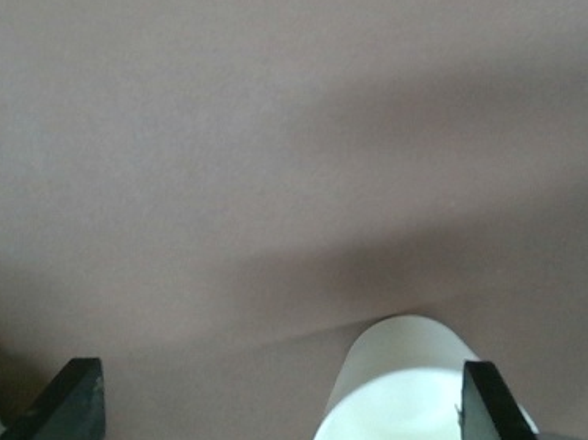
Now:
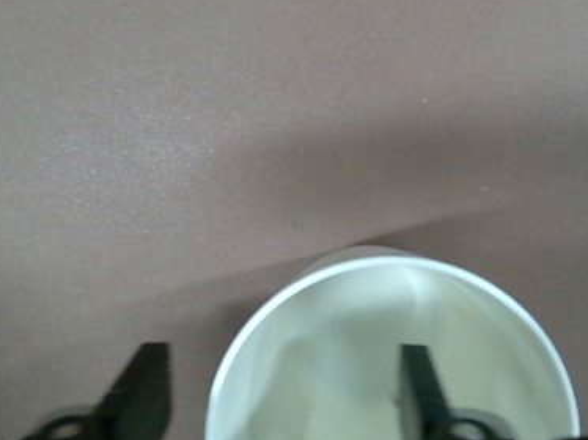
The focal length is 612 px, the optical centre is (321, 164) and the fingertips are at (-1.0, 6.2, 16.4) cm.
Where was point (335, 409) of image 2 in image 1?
[397, 432]
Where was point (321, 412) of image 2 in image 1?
out of view
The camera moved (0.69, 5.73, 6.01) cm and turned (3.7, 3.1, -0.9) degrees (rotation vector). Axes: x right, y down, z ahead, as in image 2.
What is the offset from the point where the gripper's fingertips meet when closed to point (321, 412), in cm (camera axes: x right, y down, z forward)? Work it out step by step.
In image 1: out of view, so can't triangulate
Depth by eye ≈ 20.0 cm
Right of the camera = (x - centre x) · depth / focal length = (321 - 321) · 20.0 / 612 = 0.0 cm
Down from the camera = (y - centre y) · depth / focal length = (412 - 164) · 20.0 / 612 = 8.1 cm
From the fingertips = (right, down, depth) - fingertips = (0.0, 8.1, 20.0) - (-1.0, 6.2, 16.4) = (1.0, 1.9, 3.6) cm
Between the fingers? no
